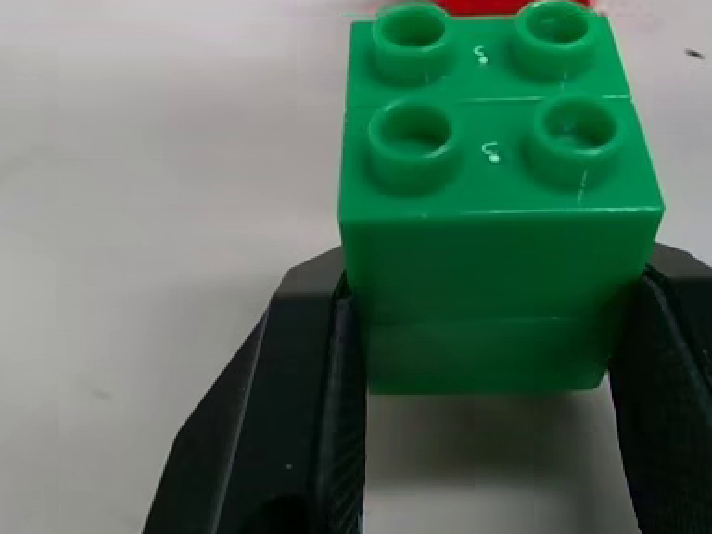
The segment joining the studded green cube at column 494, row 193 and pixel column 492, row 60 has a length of 23 mm.
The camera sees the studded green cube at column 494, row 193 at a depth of 74 mm.
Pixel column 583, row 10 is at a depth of 88 mm.
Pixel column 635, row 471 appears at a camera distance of 83 mm.
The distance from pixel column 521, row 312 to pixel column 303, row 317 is 25 mm.
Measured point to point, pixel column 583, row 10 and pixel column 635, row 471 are 56 mm apart.
